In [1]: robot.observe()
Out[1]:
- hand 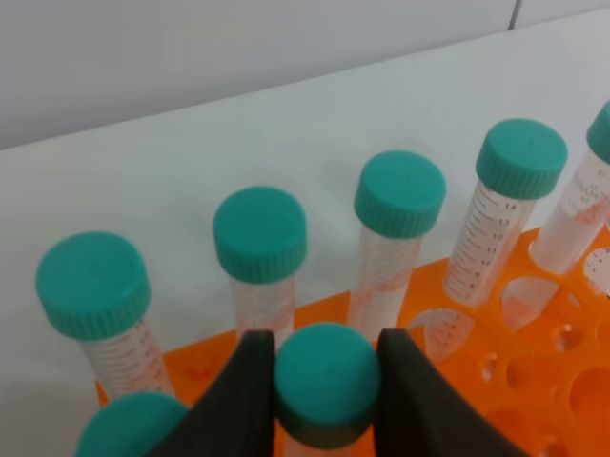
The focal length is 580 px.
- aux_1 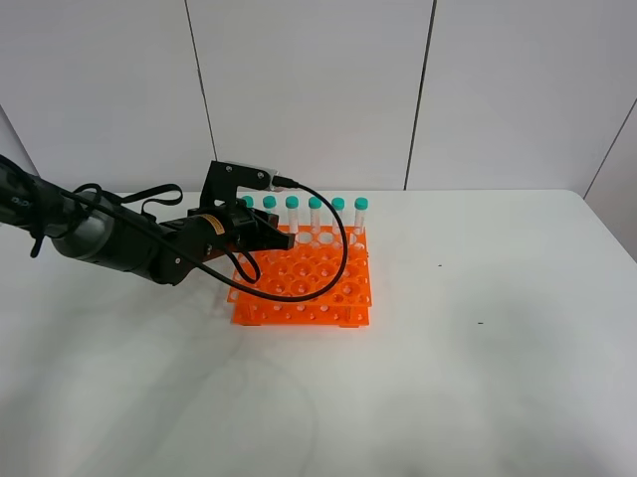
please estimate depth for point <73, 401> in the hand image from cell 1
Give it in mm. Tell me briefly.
Close to 254 millimeters.
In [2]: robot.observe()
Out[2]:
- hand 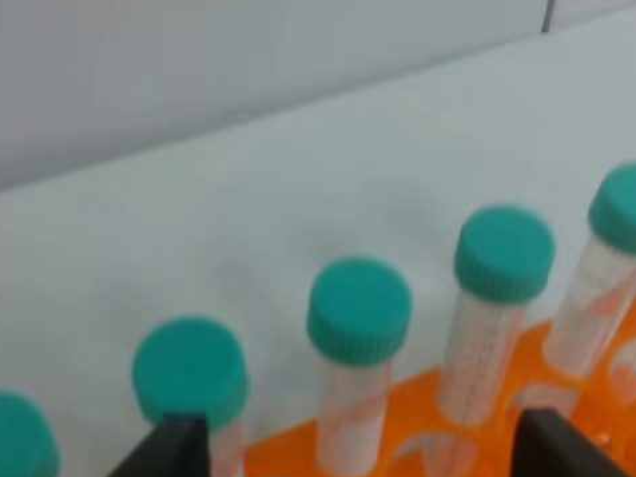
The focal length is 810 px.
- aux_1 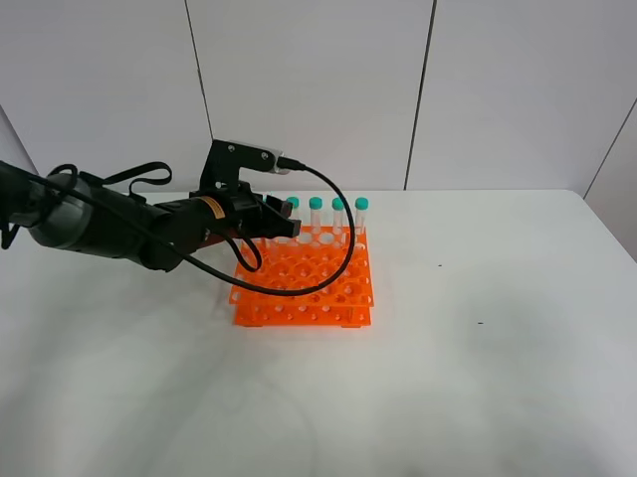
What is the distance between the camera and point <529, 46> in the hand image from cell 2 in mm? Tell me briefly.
About 491 millimeters from the camera.
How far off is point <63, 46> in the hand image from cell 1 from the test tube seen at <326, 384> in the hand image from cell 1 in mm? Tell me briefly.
Somewhere around 319 millimeters.
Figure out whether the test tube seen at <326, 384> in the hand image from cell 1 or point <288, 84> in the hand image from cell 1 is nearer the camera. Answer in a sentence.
The closer one is the test tube seen at <326, 384> in the hand image from cell 1.
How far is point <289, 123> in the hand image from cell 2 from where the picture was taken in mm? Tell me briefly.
442 millimeters, roughly.
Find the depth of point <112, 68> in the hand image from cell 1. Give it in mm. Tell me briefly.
About 373 millimeters.
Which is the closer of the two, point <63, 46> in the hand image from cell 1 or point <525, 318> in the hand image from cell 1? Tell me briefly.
Point <525, 318> in the hand image from cell 1, I think.
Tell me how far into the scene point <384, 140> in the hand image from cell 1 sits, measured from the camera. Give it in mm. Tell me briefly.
376 millimeters, roughly.
